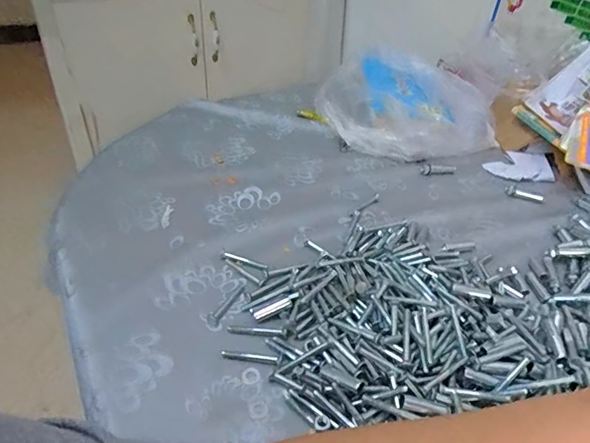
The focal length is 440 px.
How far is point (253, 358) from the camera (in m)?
0.402
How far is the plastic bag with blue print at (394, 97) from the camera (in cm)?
73.7
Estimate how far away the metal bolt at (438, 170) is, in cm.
66.5
